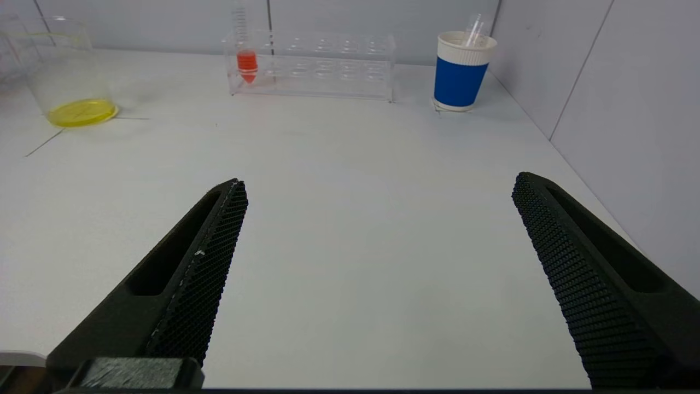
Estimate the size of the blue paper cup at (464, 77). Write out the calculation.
Physical size ~ 8.7 cm
Endpoints: (461, 111), (467, 47)
Size in pixels = sqrt((467 - 461)**2 + (111 - 47)**2) = 64 px
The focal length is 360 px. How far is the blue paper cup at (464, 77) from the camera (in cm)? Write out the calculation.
Depth = focal length * physical size / size in pixels = 360 * 8.7 / 64 = 48.9 cm
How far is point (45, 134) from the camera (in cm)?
40.5
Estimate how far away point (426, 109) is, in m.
0.503
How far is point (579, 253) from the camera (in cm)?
8.8
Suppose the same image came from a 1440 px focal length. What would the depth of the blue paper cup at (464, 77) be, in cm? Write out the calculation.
Depth = focal length * physical size / size in pixels = 1440 * 8.7 / 64 = 195.7 cm
